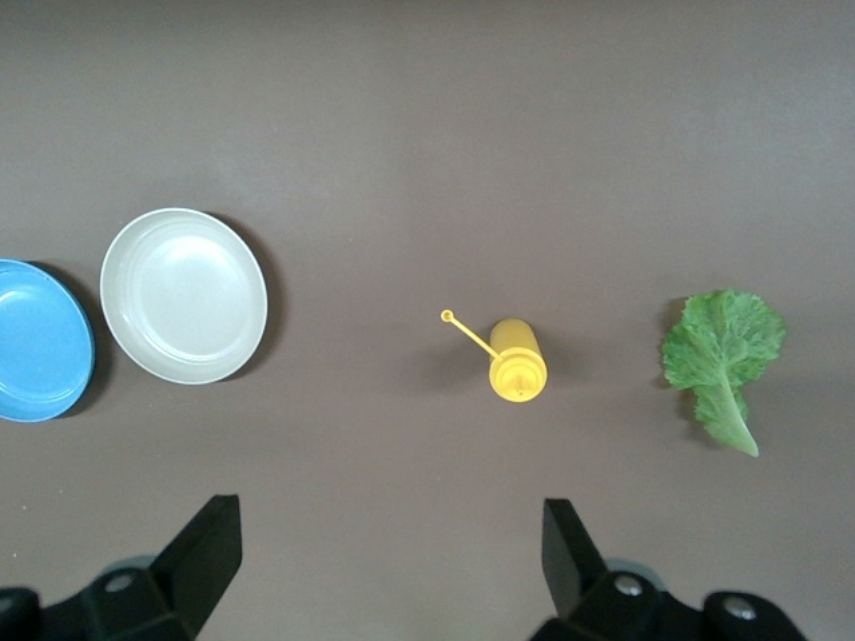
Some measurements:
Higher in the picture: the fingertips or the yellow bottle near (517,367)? the yellow bottle near (517,367)
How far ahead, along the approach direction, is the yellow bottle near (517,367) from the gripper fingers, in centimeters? 25.7cm
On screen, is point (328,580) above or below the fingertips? below
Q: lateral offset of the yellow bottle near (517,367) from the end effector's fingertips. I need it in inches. right by 3.3in
